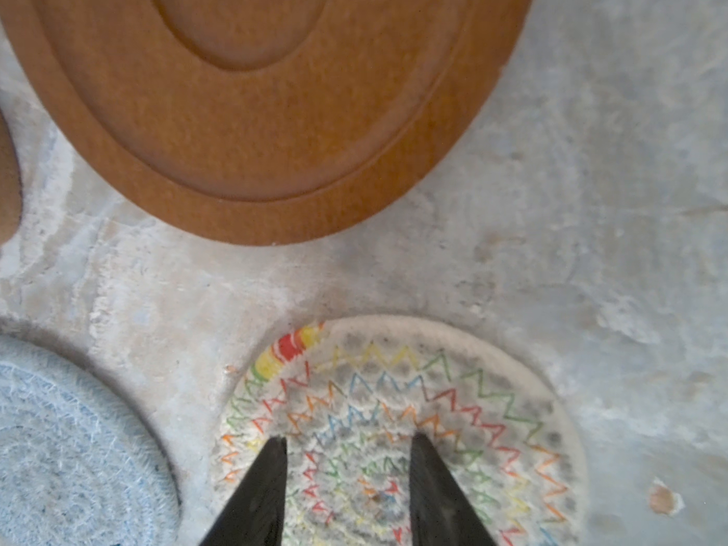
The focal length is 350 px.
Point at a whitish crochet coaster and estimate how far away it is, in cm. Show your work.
Position in the image: (356, 382)
Endpoints: (220, 431), (575, 431)
Size in pixels = 575 - 220 = 355 px
Actual size ~ 10.1 cm
Depth = focal length * actual size / size in pixels = 350 * 10.1 / 355 = 10.0 cm
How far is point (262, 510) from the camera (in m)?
0.068
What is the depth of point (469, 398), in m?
0.089
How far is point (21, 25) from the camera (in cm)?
7.4
